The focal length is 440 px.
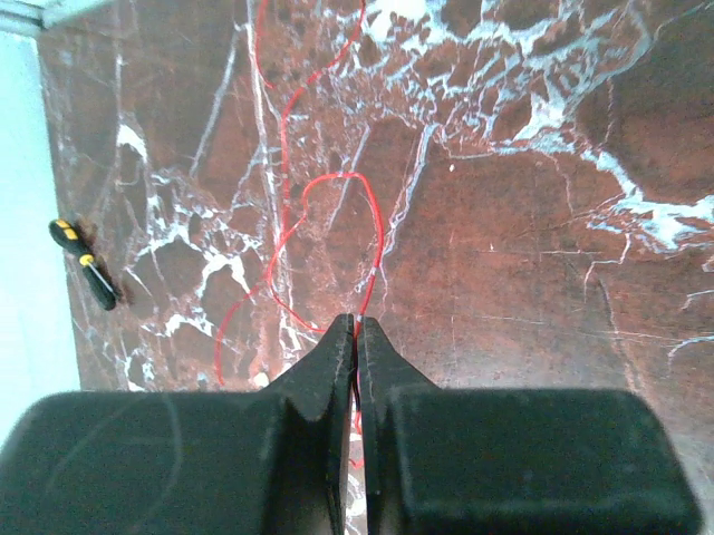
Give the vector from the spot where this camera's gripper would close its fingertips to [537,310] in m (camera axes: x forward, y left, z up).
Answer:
(0.049, -0.086, 0.000)

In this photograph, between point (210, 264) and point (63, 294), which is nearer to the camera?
point (210, 264)

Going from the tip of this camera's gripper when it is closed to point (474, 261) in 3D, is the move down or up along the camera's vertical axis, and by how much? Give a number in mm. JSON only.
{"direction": "up", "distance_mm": 23}

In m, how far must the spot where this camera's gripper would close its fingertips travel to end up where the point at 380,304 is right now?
0.11

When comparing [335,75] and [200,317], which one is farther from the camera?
[200,317]

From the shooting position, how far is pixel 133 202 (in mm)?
436

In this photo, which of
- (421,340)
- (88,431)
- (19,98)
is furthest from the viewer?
(19,98)

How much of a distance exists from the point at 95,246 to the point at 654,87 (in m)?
0.56

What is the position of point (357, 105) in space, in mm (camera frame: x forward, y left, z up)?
(242, 1, 92)

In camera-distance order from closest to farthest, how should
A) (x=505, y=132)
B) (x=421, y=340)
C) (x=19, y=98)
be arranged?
(x=505, y=132) → (x=421, y=340) → (x=19, y=98)

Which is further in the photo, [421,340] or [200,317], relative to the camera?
[200,317]

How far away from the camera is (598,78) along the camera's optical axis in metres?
0.17

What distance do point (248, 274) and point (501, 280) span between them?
197mm

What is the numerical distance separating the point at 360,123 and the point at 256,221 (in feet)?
0.38

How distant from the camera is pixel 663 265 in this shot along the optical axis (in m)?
0.16

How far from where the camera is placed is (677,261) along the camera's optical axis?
162mm

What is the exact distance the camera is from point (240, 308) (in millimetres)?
347

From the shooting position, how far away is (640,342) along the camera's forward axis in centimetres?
17.4

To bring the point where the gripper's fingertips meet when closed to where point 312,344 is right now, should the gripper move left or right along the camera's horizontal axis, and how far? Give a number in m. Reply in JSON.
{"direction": "left", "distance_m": 0.026}

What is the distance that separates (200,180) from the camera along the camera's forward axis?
35.4 cm

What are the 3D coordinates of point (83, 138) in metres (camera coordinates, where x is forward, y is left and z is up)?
(0.490, 0.313, 0.150)

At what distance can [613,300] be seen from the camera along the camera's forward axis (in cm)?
17.8

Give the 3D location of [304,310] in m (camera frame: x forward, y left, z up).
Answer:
(0.299, 0.038, -0.027)

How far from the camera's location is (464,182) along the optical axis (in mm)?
210

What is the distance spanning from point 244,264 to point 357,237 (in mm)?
116

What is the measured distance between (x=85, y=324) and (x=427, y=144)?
1.864ft
